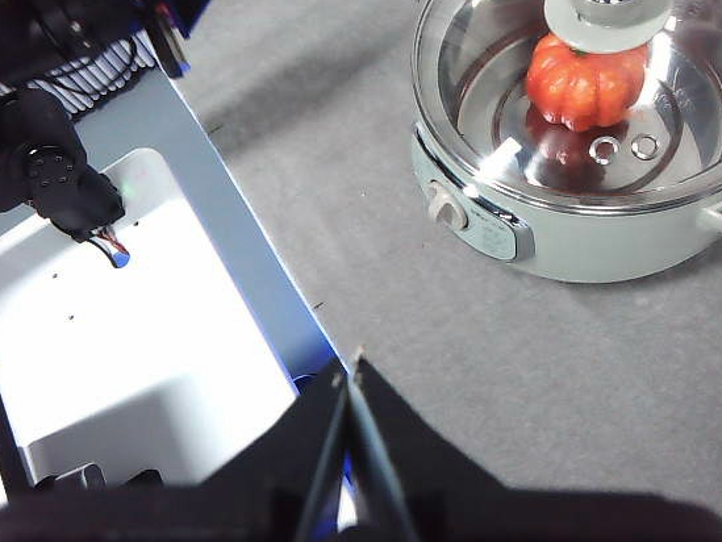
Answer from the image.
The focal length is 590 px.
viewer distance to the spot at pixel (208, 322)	0.511 m
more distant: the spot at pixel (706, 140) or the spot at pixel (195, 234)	The spot at pixel (195, 234)
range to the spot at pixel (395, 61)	0.572 m
